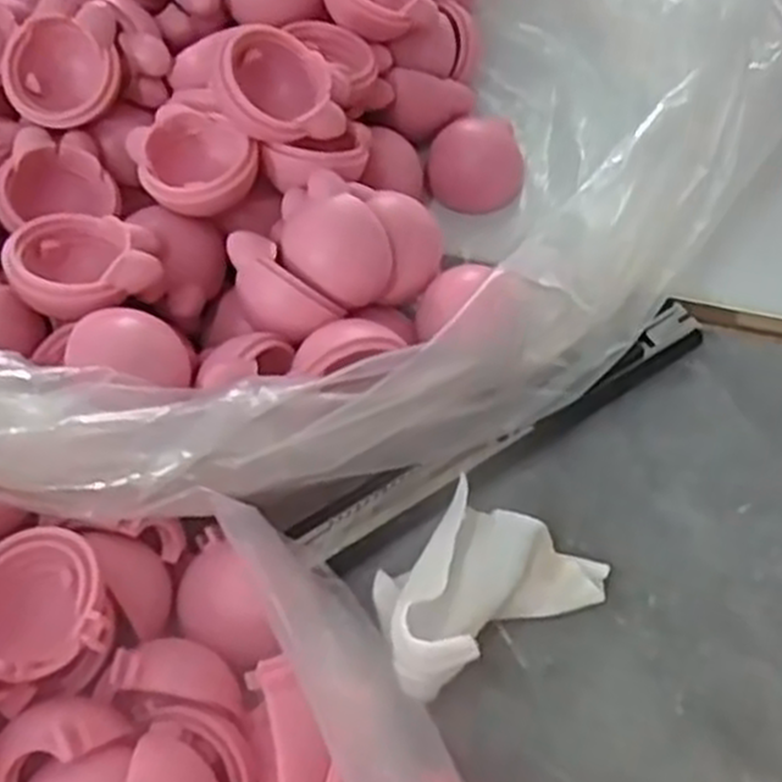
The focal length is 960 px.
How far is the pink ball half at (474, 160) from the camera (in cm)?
28.9
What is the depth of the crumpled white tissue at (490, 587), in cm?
21.0
